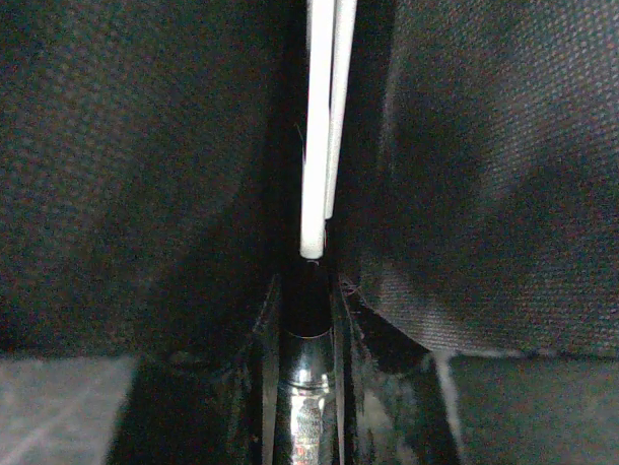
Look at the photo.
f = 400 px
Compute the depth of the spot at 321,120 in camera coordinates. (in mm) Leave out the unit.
123
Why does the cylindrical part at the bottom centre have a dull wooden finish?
The cylindrical part does not have a dull wooden finish; it is dark and shiny.
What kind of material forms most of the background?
Dark woven fabric
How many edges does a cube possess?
Twelve edges
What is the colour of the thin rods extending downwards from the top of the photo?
White
